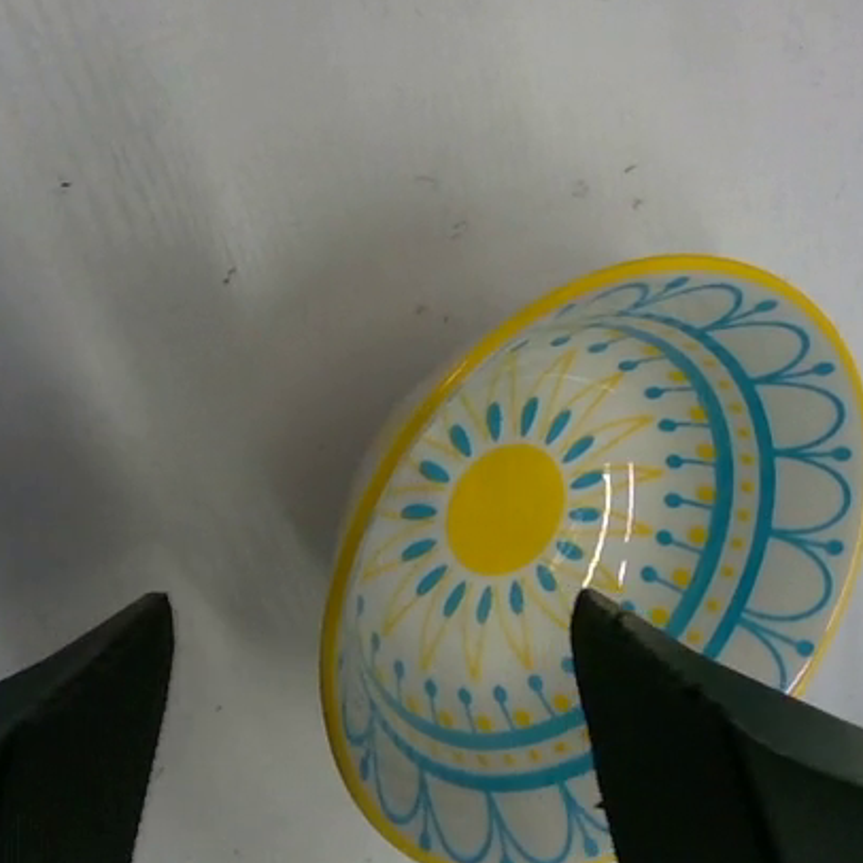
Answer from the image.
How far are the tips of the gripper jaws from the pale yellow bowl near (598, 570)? 7.0 centimeters
